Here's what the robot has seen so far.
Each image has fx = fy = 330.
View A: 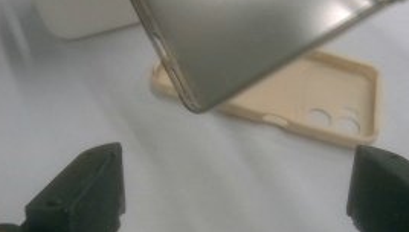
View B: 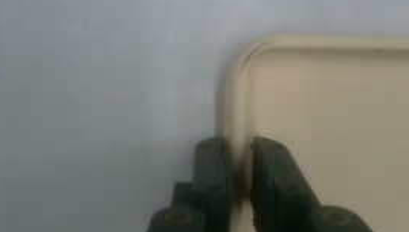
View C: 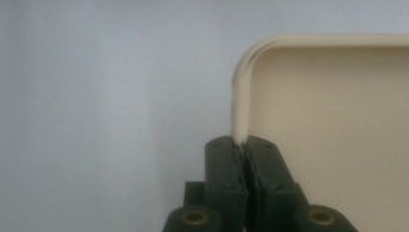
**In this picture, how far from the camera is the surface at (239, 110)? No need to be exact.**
Roughly 105 mm

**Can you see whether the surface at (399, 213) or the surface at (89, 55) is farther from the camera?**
The surface at (89, 55)

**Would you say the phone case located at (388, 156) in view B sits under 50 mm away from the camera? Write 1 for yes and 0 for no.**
0

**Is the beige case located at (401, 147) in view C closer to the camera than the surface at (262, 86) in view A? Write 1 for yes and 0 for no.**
1

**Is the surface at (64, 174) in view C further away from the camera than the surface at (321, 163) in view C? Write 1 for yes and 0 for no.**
1

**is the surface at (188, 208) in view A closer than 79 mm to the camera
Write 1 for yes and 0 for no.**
0

